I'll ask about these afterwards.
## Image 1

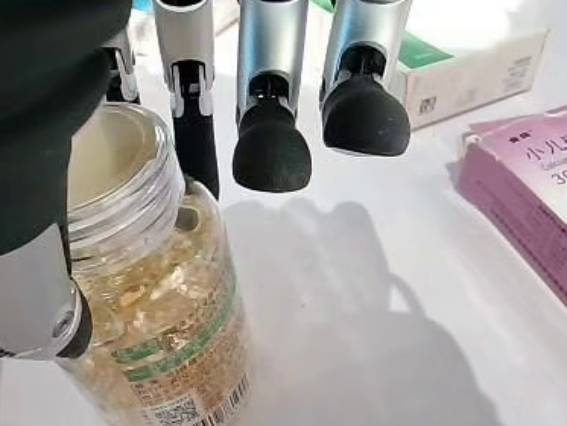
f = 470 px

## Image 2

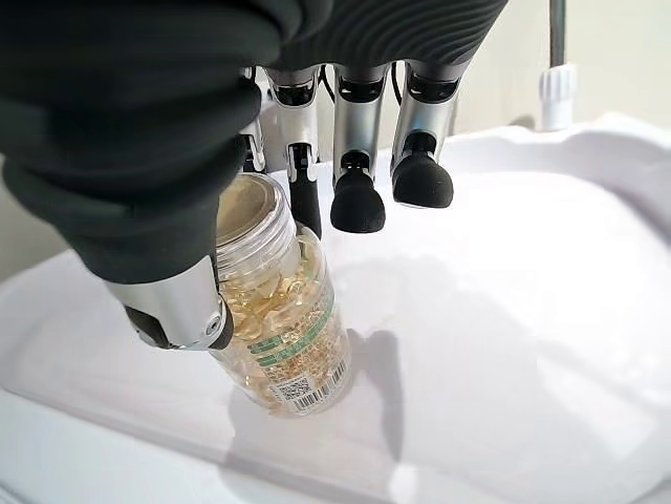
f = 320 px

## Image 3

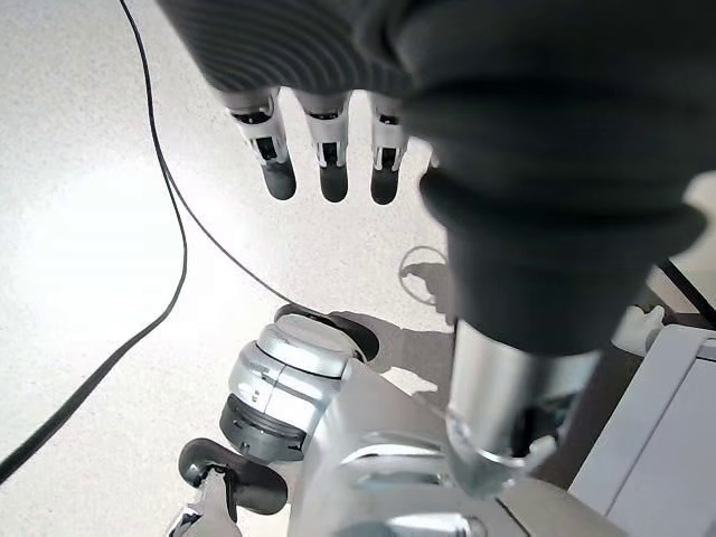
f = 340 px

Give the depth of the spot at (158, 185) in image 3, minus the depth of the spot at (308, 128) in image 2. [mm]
455

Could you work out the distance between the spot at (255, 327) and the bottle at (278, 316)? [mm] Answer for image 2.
8

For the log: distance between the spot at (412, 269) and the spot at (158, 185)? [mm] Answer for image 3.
482

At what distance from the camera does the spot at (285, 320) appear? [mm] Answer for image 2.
111

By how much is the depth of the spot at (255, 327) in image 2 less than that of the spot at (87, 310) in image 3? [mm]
457

